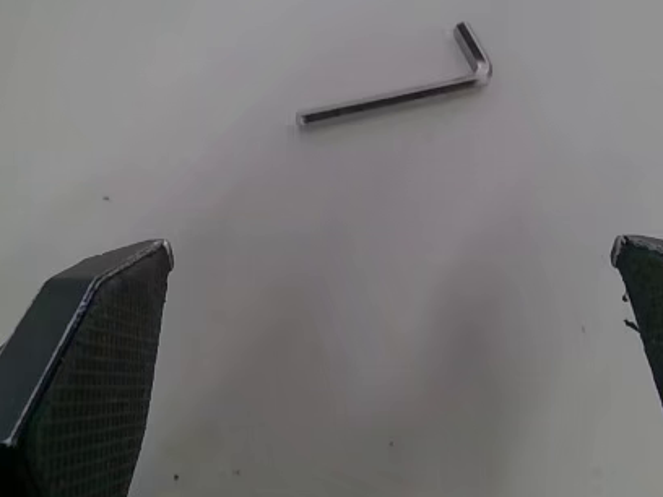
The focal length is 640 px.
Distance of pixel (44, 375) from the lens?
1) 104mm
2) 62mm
2
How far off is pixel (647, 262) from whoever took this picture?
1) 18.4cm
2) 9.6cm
2
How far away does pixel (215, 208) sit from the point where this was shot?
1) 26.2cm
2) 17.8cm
2
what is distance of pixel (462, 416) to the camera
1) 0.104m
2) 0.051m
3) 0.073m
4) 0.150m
4
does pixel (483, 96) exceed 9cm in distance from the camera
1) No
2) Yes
2
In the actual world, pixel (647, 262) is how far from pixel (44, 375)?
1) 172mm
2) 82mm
2
